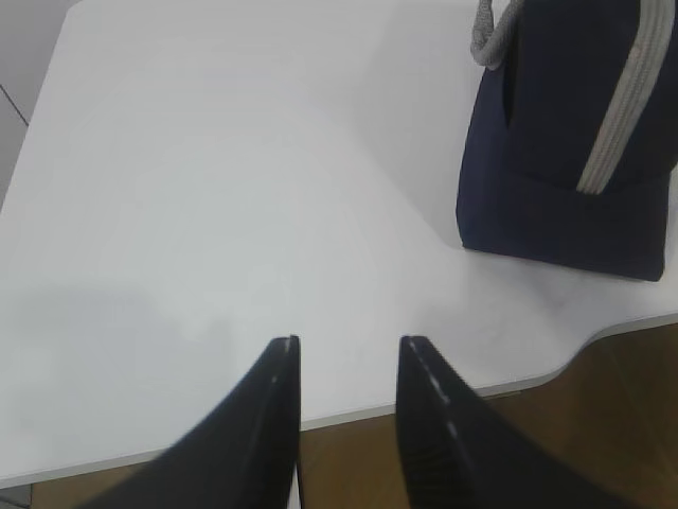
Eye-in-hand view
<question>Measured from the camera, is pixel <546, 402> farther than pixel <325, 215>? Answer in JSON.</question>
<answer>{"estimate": true}</answer>
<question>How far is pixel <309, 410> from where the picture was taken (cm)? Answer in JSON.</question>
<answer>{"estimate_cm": 34.2}</answer>
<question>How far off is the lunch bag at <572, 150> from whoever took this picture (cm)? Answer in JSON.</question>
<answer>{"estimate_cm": 28.4}</answer>
